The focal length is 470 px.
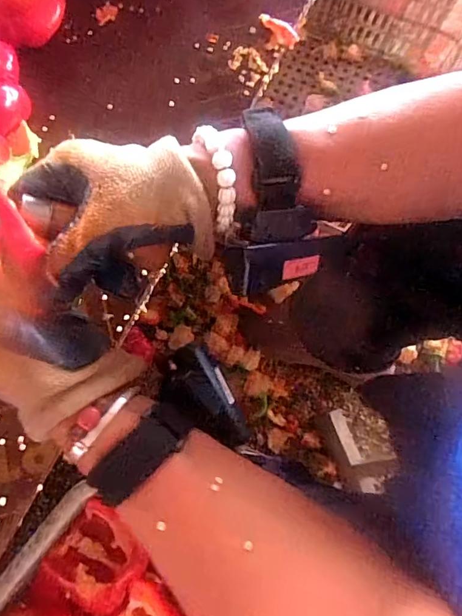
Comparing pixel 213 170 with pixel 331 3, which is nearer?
pixel 213 170

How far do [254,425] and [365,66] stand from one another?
685 millimetres

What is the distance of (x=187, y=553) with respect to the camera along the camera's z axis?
0.241 metres

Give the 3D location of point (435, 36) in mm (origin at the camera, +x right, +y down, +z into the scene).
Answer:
(343, -474, 840)

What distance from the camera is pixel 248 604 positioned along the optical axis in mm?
232

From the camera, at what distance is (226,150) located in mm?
264

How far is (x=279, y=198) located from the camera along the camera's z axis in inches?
11.01

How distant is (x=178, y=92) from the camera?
0.436 metres

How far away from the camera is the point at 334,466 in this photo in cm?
71.6

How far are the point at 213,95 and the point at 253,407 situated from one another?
457mm

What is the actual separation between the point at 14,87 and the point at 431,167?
338 mm

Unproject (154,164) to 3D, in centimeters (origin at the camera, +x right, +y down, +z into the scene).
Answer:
(-4.4, -8.0, 25.1)

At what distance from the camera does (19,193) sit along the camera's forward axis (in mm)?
258

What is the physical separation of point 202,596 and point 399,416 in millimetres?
254

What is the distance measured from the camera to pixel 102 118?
42.6 cm

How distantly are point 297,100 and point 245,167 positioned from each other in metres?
0.679

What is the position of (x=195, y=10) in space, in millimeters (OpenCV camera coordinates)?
(-39, -302, 455)

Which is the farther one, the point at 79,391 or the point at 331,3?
the point at 331,3

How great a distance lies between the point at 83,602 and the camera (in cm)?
43.0

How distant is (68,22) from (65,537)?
1.677 feet
